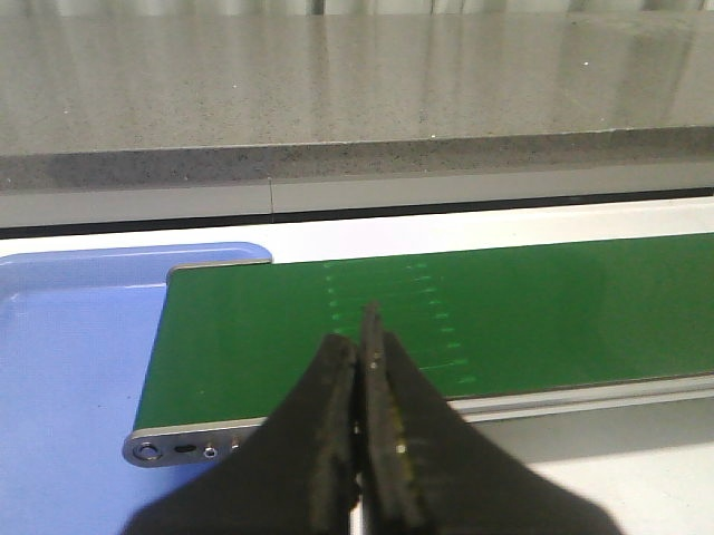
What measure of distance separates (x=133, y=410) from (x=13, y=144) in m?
0.323

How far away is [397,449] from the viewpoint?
2.88 inches

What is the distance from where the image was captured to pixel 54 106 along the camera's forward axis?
0.637m

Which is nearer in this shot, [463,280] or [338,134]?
[463,280]

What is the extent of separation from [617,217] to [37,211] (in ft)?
2.065

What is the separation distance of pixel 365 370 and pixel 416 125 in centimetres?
53.3

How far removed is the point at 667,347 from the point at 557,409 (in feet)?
0.290

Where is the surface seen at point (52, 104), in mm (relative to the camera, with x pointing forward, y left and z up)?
(644, 356, 162)

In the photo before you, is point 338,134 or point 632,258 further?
point 338,134

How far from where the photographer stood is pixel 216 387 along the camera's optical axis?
1.080 ft

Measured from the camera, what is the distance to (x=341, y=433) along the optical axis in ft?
0.276

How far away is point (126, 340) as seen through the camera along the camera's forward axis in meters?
0.452

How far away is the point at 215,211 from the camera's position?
0.603 meters

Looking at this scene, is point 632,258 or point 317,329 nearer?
point 317,329

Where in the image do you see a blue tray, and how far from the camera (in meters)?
(66,368), 0.426 meters

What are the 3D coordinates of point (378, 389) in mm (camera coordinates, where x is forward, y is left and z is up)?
(90, -3, -24)

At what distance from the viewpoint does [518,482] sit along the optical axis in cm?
6.6

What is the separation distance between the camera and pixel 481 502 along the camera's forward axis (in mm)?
62
